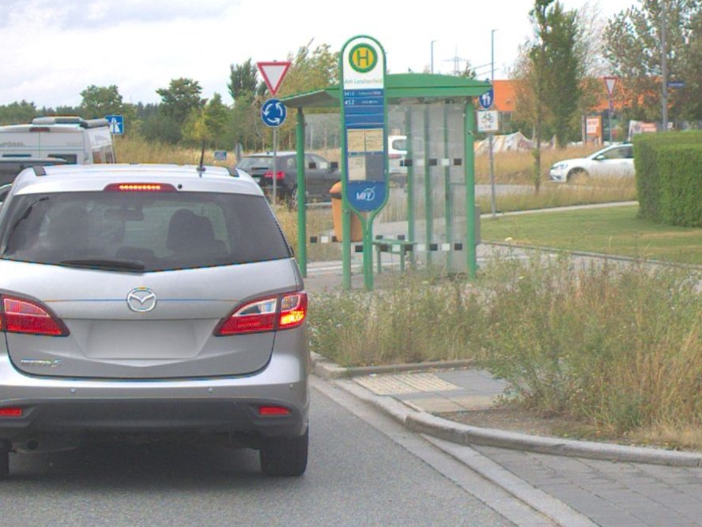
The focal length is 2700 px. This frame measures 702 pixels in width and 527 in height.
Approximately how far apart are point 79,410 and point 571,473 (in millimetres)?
2664

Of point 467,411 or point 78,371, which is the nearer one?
point 78,371

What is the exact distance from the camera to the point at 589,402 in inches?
636

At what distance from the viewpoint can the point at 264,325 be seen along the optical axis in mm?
12712

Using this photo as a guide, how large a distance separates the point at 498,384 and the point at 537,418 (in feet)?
9.68

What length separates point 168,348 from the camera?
42.1ft

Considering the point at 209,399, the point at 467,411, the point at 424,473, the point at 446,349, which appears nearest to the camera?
the point at 209,399

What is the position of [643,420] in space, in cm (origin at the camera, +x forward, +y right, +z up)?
(1534, 166, -88)

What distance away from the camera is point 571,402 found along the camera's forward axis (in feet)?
53.2

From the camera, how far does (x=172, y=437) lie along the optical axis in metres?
12.7

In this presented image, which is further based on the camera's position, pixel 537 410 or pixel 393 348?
pixel 393 348

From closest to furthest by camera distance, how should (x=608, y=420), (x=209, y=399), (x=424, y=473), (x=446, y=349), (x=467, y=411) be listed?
(x=209, y=399), (x=424, y=473), (x=608, y=420), (x=467, y=411), (x=446, y=349)

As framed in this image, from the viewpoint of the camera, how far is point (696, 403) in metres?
15.5

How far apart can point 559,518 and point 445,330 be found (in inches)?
355

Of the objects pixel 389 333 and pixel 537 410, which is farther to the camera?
pixel 389 333

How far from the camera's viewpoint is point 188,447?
13393 mm

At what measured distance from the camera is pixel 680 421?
1532 cm

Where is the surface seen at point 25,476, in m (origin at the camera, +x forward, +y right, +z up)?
(13.14, -1.59, -1.03)

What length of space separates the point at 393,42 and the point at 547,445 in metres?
17.1

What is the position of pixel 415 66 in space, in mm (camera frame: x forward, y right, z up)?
(31309, 750, 2271)

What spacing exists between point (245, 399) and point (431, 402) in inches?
196

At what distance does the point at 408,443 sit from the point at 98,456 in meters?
3.09

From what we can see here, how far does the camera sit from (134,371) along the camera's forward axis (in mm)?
12698
